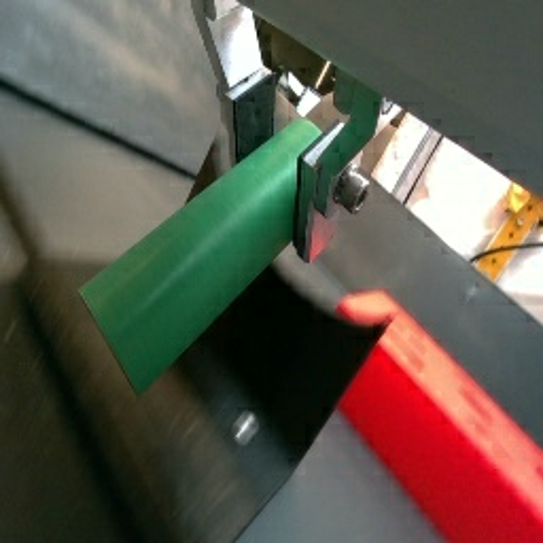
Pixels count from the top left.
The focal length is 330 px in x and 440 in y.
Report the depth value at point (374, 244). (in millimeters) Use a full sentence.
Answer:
Point (374, 244) is at a depth of 564 millimeters.
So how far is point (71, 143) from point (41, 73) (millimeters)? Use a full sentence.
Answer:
The Euclidean distance from point (71, 143) to point (41, 73) measures 54 millimeters.
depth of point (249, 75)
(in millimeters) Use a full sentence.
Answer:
The z-distance from the camera to point (249, 75) is 133 millimeters.
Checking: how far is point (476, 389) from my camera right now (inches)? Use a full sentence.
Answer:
The range from the camera to point (476, 389) is 15 inches.
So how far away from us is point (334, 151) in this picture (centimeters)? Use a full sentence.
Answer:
Point (334, 151) lies at roughly 11 centimeters from the camera.
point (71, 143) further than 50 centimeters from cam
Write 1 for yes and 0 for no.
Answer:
0
